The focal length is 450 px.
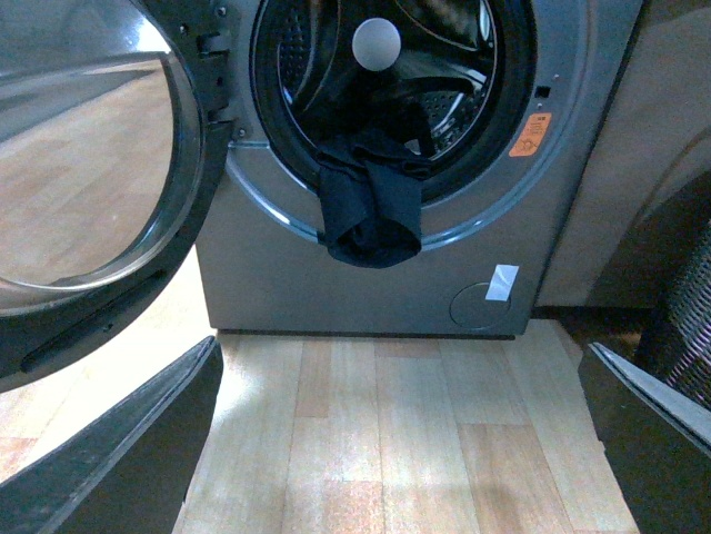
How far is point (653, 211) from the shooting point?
0.727 meters

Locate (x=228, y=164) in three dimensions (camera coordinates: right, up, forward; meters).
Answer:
(-0.192, 0.165, 0.670)

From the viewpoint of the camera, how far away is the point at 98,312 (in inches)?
18.52

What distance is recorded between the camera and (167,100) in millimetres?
493

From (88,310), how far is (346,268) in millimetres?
444

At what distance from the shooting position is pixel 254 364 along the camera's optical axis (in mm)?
829

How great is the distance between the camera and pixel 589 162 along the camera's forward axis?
0.686 meters

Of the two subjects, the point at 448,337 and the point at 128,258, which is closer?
the point at 128,258

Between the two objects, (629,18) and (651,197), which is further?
(651,197)

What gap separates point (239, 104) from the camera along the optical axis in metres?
0.607

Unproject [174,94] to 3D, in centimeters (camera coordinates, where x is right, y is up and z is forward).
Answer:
(-20.2, 20.0, 49.3)

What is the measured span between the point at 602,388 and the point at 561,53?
24.07 inches

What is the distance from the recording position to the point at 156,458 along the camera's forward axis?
0.075 m

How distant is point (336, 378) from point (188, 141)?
480mm

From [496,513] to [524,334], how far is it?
16.18 inches

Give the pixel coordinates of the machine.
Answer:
(332, 288)

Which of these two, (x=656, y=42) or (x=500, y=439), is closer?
(x=656, y=42)

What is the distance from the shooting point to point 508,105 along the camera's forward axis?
64.8 cm
